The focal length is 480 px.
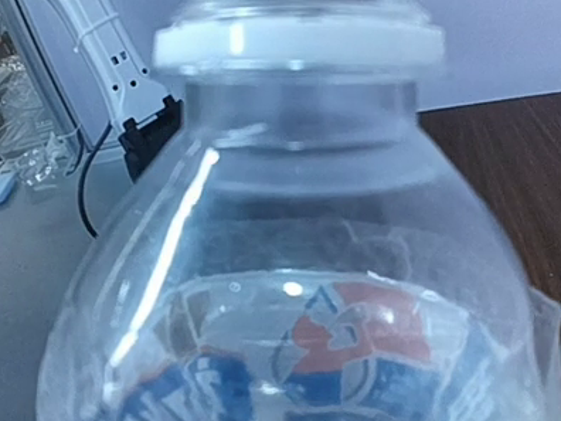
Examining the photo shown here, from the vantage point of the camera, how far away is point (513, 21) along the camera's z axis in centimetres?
56.9

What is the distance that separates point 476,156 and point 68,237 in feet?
1.742

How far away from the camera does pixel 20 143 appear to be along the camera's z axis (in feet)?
2.726

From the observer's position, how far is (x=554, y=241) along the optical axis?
16.21 inches

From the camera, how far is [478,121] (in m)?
0.580

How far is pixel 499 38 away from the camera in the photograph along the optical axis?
1.929ft

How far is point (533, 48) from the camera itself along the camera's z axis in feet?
1.945

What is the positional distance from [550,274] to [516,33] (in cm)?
36.9

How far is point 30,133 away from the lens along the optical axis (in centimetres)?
82.8

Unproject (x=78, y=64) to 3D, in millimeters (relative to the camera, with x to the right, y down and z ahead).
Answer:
(-308, -216, 661)

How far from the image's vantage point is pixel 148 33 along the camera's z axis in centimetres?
62.7

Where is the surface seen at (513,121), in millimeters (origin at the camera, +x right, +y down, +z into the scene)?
(301, -113, 563)

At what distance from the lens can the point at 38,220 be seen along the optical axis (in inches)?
25.77

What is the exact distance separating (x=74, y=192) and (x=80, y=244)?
12.9 cm

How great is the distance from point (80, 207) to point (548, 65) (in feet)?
2.329

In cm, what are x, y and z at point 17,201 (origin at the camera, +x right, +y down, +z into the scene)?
(-43.3, -0.9, 71.2)
